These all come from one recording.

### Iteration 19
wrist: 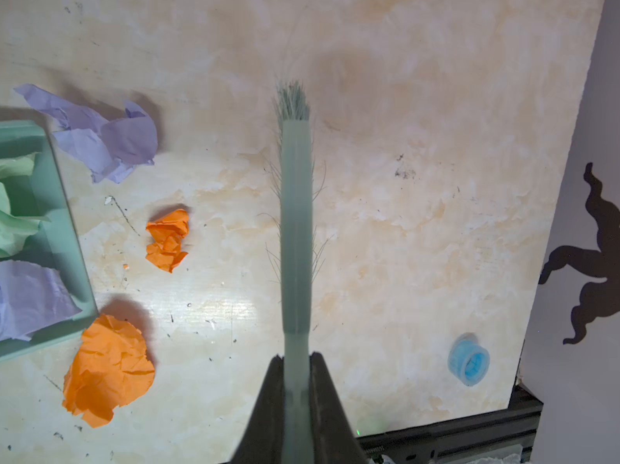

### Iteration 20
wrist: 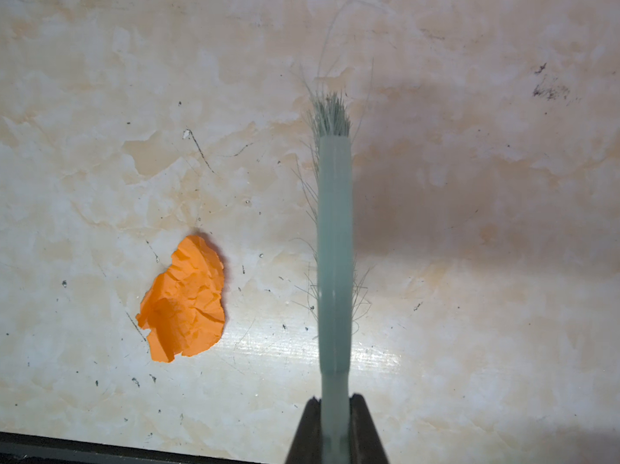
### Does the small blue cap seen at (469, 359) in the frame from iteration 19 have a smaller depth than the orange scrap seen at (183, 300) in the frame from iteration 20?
no

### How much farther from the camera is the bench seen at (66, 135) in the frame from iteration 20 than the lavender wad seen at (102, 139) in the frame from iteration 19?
2.1 inches

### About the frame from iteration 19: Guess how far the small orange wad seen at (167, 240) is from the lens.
8.1 inches

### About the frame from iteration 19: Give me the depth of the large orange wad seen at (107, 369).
8.0 inches

